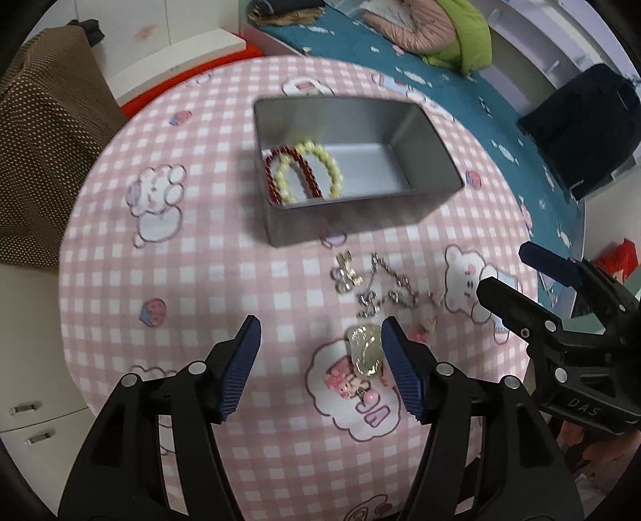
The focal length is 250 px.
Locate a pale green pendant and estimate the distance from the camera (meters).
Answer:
(364, 350), 0.180 meters

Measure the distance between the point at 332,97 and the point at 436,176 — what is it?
108 millimetres

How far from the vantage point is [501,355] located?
20.1 centimetres

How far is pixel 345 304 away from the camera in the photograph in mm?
187

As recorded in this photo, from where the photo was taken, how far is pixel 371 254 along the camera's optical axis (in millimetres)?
203

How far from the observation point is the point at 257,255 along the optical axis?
184 millimetres

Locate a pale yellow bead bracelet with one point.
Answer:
[335,170]

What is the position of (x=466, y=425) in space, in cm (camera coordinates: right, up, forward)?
(4.0, -4.7, 4.7)

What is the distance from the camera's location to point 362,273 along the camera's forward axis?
19.7cm

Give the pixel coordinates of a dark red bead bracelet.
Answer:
[275,176]

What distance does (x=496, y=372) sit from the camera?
0.639 feet

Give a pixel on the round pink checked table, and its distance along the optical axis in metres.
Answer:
[160,261], 0.168 metres

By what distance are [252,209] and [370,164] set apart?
0.399ft

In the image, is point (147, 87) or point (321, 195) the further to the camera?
point (147, 87)

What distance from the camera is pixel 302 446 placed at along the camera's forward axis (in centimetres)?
15.0

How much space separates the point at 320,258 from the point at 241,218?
7.2 centimetres

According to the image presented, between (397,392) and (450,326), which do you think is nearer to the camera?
(397,392)

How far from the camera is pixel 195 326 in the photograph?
0.161 meters

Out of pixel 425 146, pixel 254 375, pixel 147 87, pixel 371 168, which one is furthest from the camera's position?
pixel 147 87

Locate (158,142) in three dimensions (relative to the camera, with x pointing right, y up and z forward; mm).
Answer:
(-169, 120, 193)

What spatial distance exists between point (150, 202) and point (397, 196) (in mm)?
202

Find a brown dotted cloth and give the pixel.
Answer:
(36, 132)

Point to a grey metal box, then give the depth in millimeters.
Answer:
(432, 134), 175 millimeters
